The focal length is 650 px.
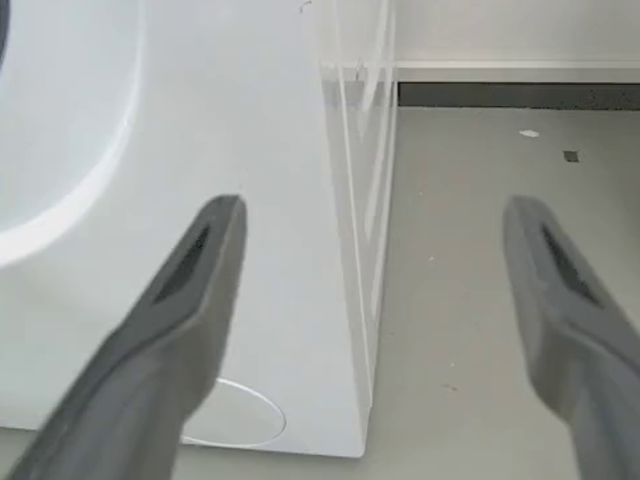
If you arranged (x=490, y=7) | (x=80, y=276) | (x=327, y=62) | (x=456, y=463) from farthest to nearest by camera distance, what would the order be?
(x=490, y=7), (x=456, y=463), (x=80, y=276), (x=327, y=62)

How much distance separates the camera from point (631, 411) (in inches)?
2.92

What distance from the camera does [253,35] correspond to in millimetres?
263

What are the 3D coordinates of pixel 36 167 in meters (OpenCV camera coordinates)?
(-0.156, -0.041, 0.370)

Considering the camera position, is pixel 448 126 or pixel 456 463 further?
pixel 448 126

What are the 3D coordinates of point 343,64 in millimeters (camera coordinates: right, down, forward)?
(13, -95, 345)

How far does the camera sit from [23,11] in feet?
0.972

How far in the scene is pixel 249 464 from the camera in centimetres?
57.8

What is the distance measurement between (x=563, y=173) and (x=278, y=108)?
0.596 meters

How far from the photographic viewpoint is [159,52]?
0.275 meters

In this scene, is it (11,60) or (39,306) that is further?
(39,306)

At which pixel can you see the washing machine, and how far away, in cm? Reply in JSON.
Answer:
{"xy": [74, 146], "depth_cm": 35.1}

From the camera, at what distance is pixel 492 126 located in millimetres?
876

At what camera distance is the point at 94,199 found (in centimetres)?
35.1

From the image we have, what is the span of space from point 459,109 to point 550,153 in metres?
0.154

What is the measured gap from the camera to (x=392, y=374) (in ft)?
2.045

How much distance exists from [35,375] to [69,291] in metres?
0.128

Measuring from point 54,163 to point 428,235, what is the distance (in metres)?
0.467
